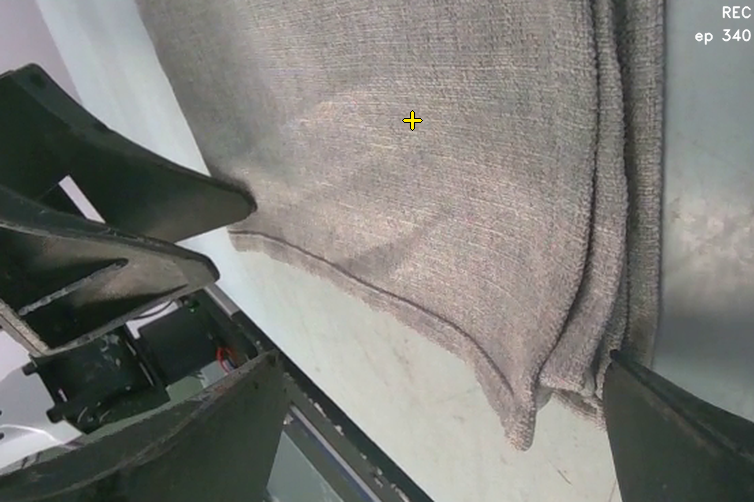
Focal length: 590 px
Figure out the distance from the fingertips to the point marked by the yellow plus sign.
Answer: Distance is 7.2 centimetres.
